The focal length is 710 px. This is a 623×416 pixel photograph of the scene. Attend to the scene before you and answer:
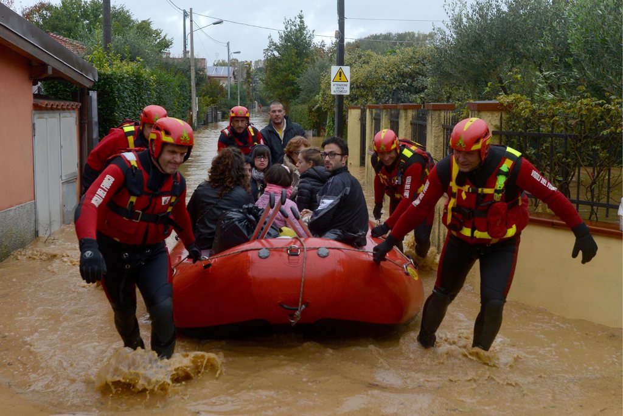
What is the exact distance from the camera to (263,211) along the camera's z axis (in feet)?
19.6

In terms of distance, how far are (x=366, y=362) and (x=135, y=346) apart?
178 centimetres

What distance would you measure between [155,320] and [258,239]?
1166 mm

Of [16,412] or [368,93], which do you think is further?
[368,93]

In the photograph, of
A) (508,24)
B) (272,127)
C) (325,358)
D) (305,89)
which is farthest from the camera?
(305,89)

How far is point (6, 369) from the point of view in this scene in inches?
213

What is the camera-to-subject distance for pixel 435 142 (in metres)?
11.1

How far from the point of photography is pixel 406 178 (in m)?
7.41

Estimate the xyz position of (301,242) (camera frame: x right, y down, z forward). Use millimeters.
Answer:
(-77, 269, 5469)

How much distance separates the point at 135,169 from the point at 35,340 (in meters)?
2.50

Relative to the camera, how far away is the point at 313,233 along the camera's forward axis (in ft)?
20.8

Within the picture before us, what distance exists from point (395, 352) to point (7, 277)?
15.5ft

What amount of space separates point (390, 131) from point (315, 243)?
2269 millimetres

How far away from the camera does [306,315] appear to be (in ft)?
17.8

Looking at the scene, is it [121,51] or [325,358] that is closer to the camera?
[325,358]

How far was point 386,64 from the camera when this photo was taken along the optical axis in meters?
24.5

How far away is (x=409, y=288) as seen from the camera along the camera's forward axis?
5.89 metres

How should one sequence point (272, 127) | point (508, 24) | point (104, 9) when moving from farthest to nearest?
point (104, 9)
point (508, 24)
point (272, 127)

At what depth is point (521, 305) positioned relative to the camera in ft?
23.4

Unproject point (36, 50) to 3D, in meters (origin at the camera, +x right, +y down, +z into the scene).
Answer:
(-3.59, -2.07, 9.29)

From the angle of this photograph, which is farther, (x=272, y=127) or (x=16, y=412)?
(x=272, y=127)

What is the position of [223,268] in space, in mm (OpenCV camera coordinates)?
(-662, 456, 5348)

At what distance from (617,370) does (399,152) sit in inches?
118
